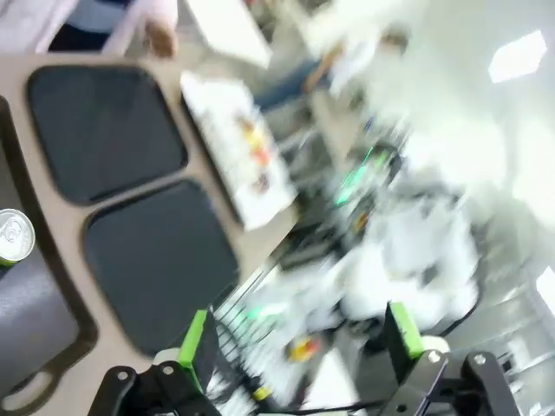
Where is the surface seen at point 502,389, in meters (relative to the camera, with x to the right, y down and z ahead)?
(0.062, 0.047, 0.064)

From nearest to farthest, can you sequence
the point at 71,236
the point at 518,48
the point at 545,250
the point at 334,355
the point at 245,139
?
the point at 71,236 < the point at 245,139 < the point at 334,355 < the point at 518,48 < the point at 545,250

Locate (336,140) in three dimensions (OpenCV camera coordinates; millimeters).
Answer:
(457, -718, 2605)

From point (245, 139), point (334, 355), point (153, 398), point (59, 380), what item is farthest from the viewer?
point (334, 355)

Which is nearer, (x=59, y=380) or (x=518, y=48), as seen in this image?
(x=59, y=380)

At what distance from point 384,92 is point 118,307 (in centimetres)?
410.6

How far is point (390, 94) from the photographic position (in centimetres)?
371.2

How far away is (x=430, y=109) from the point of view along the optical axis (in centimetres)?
353.9

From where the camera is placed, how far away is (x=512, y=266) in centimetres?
338.2

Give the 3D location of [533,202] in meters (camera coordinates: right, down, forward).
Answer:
(3.083, -0.269, 2.992)

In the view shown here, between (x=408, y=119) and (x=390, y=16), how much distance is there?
1411mm

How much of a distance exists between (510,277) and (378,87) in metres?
3.084

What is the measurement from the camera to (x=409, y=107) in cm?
367.4

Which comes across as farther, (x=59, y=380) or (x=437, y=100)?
(x=437, y=100)

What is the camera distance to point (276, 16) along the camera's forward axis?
297.0cm

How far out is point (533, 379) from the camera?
97.12 inches

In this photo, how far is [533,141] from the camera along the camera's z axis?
2.693 meters

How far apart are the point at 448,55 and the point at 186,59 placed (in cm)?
359.6

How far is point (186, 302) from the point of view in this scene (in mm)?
561

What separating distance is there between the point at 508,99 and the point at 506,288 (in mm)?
2399

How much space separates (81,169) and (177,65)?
47.9 centimetres

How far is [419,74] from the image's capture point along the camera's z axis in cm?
343.6

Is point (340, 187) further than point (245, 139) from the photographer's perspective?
Yes
